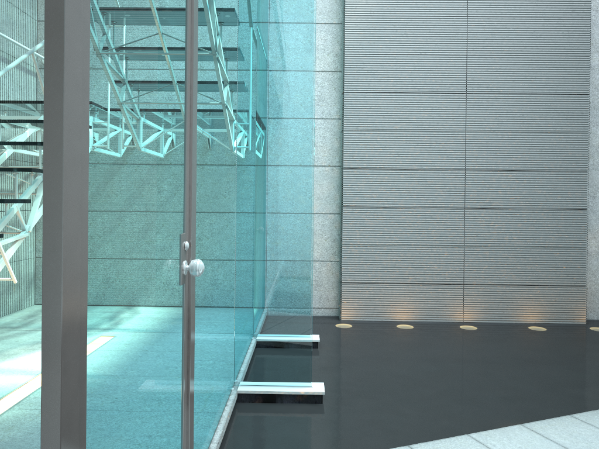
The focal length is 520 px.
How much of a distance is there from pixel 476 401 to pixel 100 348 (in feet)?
7.04

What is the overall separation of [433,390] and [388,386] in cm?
23

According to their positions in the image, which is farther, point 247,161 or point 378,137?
point 378,137

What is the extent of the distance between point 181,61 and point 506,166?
3438 millimetres

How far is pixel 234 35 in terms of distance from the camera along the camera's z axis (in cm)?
240

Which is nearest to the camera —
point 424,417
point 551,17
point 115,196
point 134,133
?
point 115,196

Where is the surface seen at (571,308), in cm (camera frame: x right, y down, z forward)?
(221, 83, 420)

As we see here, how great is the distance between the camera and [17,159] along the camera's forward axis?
414 centimetres

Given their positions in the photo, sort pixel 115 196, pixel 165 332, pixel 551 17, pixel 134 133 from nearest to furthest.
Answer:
pixel 115 196, pixel 134 133, pixel 165 332, pixel 551 17

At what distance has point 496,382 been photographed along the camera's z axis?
2.80 m

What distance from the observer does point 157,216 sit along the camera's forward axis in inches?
47.6

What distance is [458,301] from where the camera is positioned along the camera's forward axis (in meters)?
4.21

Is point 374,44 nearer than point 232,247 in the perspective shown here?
No

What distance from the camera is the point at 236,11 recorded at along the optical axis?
2.47m

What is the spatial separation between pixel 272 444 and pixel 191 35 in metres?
1.55

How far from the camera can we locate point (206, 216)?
1787 millimetres

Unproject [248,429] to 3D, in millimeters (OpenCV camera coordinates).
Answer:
(-213, 938, 2180)

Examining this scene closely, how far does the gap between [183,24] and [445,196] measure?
3.19 metres

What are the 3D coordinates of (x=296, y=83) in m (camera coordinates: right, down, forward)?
(-0.02, -0.60, 2.51)

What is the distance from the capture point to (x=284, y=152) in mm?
2516

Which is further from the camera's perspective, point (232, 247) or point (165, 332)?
point (232, 247)

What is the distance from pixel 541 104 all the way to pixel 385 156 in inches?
52.0

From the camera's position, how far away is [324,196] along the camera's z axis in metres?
4.40
